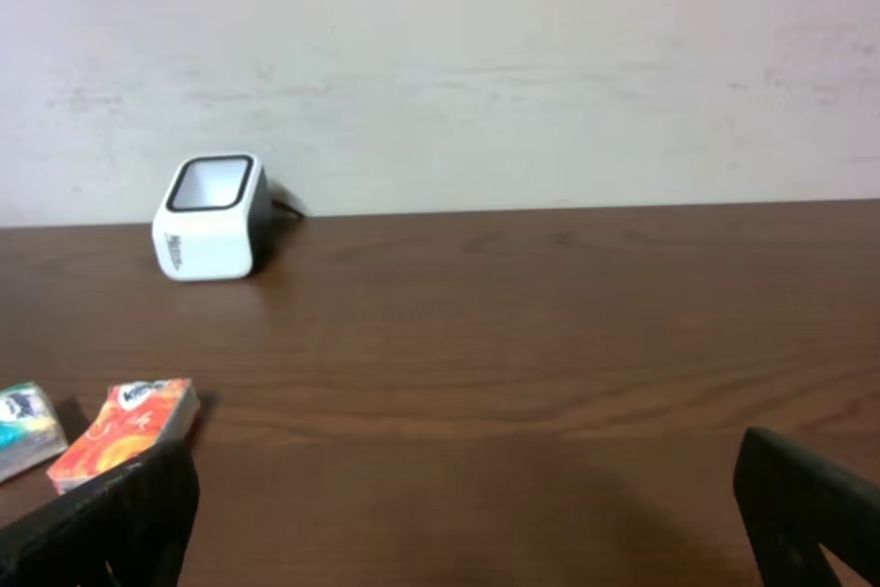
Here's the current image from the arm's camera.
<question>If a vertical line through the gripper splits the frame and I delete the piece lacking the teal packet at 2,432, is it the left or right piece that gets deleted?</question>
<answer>Right.</answer>
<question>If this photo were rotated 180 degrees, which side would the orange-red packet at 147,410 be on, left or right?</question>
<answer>Right.</answer>
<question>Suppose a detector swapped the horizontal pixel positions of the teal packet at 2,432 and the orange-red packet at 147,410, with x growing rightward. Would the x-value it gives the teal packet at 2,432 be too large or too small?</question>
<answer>Too large.</answer>
